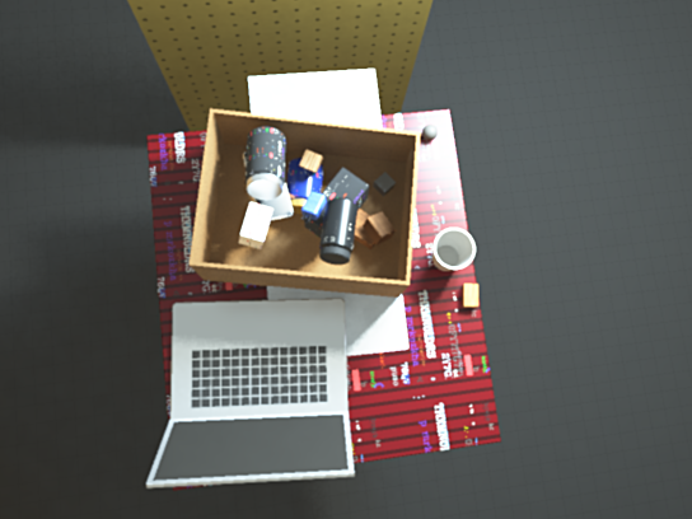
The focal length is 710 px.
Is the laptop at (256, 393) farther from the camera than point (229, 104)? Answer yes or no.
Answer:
No.
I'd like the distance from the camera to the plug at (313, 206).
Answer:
1.35 m.
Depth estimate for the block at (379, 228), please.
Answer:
1.42 m.
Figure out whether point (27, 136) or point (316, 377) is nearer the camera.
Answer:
Point (316, 377).
